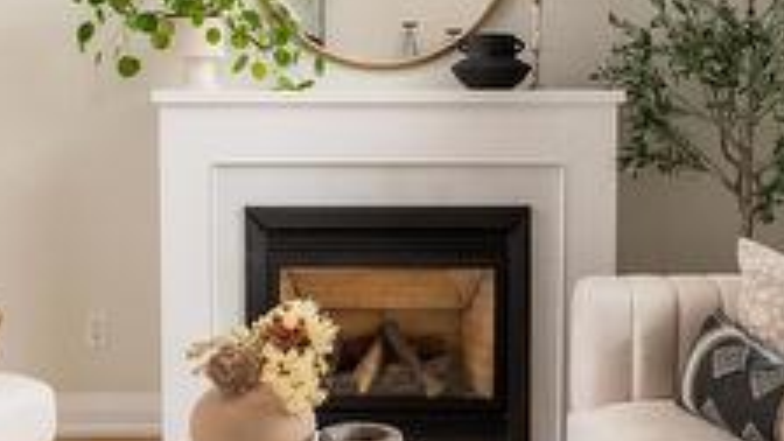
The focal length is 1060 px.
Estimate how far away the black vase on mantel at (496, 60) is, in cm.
328.1
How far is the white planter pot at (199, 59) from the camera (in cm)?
340.4
